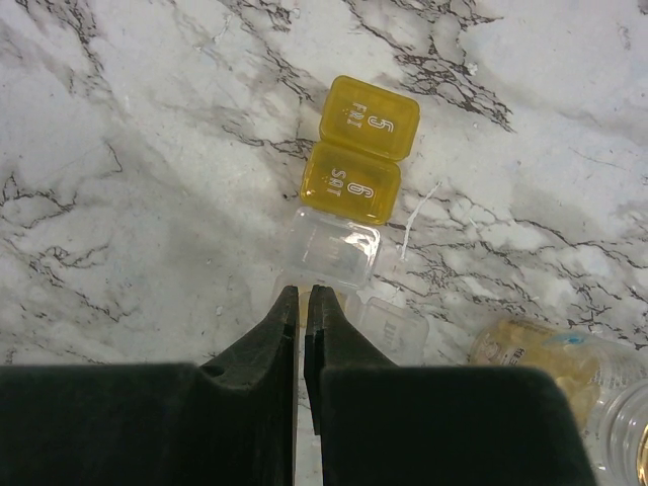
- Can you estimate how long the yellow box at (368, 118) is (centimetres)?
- 4.1 cm.
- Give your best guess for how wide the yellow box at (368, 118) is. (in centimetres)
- 2.8 cm.
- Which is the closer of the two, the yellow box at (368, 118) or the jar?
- The jar.
